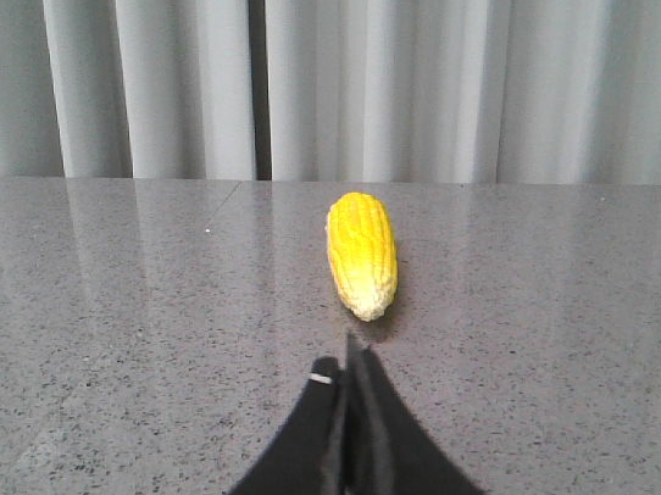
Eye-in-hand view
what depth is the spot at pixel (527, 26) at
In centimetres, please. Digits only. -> 68.4
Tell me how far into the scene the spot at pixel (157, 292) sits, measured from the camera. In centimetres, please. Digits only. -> 42.9
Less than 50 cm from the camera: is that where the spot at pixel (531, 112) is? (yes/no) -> No.
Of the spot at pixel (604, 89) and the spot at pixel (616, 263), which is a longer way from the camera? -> spot at pixel (604, 89)
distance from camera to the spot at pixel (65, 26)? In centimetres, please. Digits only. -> 70.0
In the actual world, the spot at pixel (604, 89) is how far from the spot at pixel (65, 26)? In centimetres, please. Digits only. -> 62.7
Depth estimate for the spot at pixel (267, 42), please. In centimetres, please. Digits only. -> 69.8
